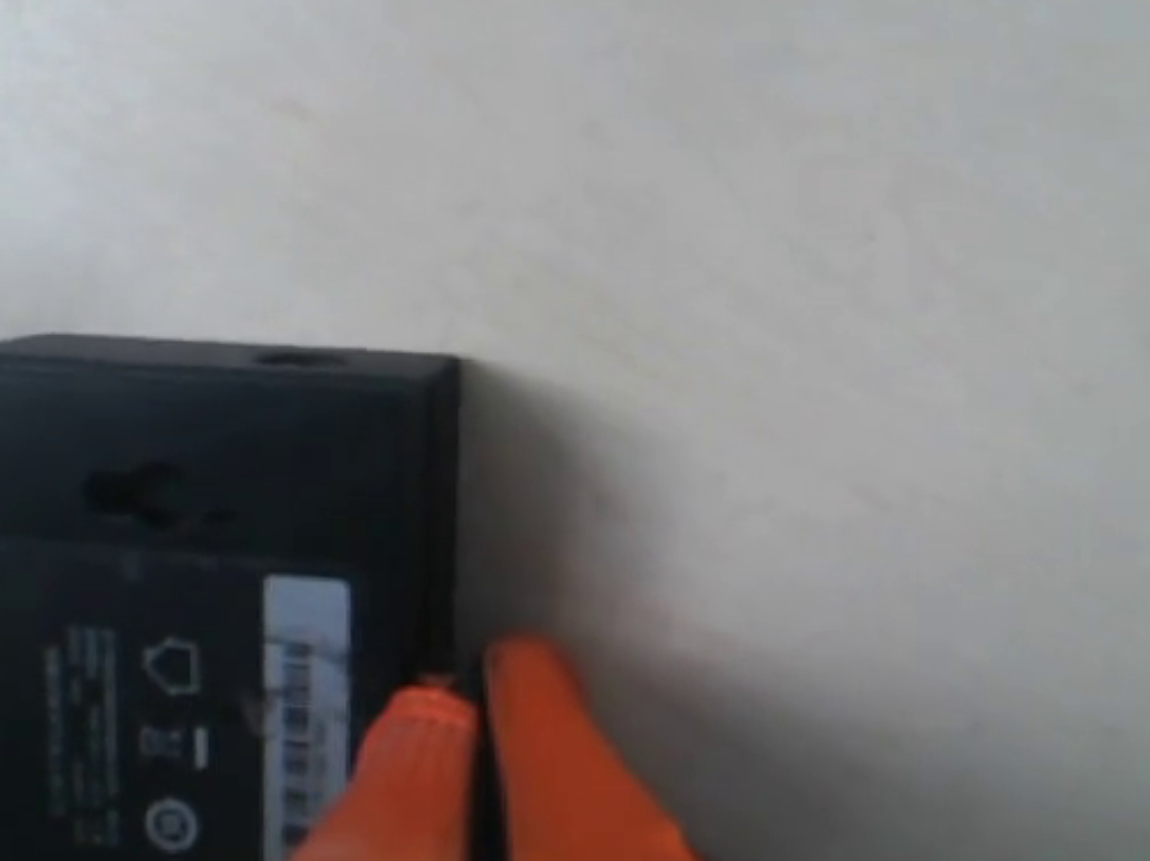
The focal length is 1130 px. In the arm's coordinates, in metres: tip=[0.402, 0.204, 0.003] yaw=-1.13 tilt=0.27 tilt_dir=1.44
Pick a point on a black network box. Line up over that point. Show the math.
Black network box: at (198, 536)
Where the gripper would land: (522, 674)
Gap right in the image: about -0.027 m
Gap up in the image: about 0.024 m
Image right, in the arm's axes = (cos(yaw), sin(yaw)) = (cos(-1.13), sin(-1.13)) = (0.427, -0.904)
Image up, in the arm's axes = (-sin(yaw), cos(yaw)) = (0.904, 0.427)
Move = gap right * image right + gap up * image up = -0.027 * (0.427, -0.904) + 0.024 * (0.904, 0.427) = (0.010, 0.035) m
New position = tip + move = (0.402, 0.204) + (0.010, 0.035) = (0.412, 0.239) m
Length of the move = sqrt(0.010^2 + 0.035^2) = 0.036 m
Lined up already (within 0.02 m)? 0.036 >= 0.02, so no
